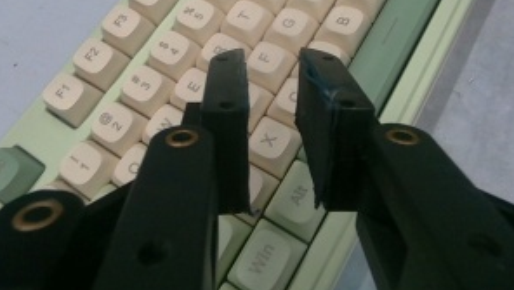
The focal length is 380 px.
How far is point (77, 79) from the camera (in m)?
0.15
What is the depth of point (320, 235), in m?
0.12
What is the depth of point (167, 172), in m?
0.07
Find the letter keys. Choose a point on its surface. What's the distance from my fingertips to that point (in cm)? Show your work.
Where the fingertips would meet: pixel (268, 90), depth ≈ 10.8 cm
Letter keys: pixel (266, 63), depth ≈ 14.7 cm
Forward = object depth − fingertip depth = 14.7 − 10.8 = 3.9 cm
Right of the fingertips ≈ 0.1 cm
Down from the fingertips ≈ -1.2 cm
Distance = √(forward² + right² + down²) = √(3.9² + 0.1² + (-1.2)²) = 4.1 cm
